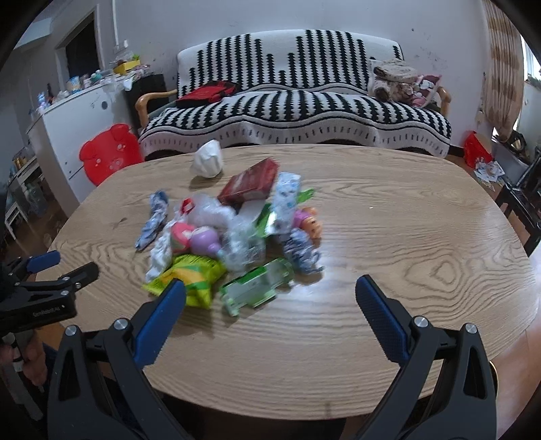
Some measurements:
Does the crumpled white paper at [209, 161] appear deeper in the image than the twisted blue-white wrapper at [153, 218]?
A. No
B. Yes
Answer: B.
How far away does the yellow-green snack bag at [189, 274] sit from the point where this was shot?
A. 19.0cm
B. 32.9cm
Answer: A.
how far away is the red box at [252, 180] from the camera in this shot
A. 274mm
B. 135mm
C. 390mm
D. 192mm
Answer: A.
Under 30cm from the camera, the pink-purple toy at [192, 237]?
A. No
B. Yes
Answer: B.
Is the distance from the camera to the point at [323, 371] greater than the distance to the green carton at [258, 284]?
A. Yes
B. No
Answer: B.
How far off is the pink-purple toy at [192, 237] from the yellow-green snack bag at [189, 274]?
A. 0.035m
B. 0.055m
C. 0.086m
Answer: B.
